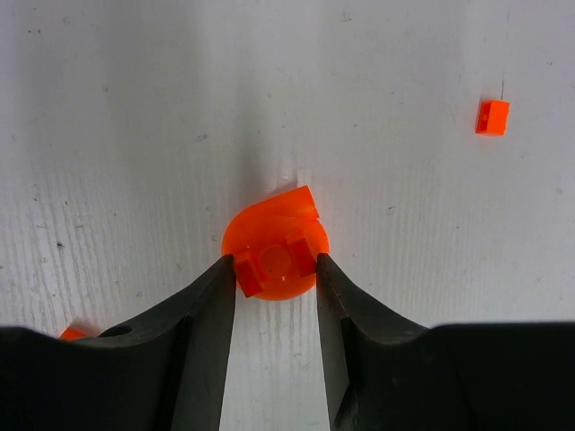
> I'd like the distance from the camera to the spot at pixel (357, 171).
0.166 m
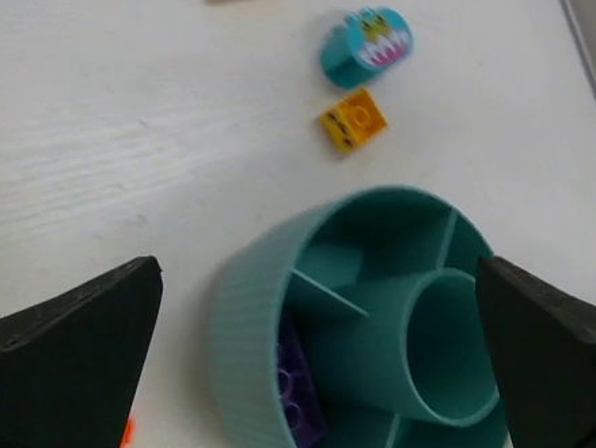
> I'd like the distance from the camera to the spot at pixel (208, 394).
0.281 m
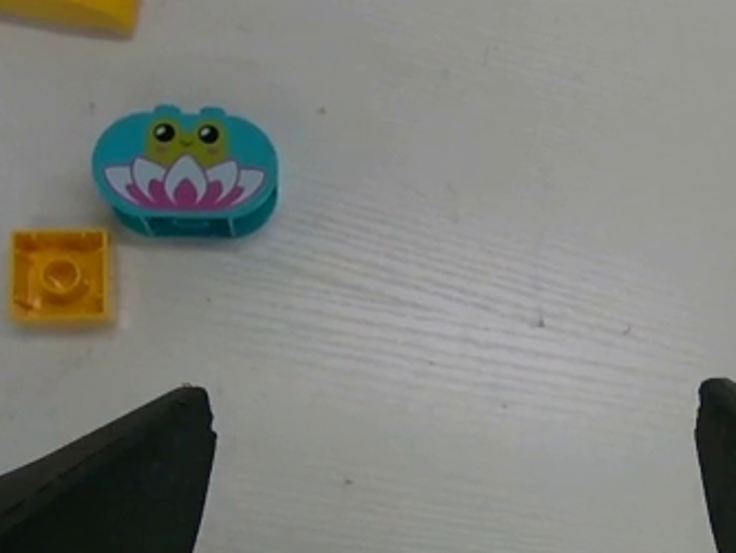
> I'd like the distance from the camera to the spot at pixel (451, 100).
0.369 m
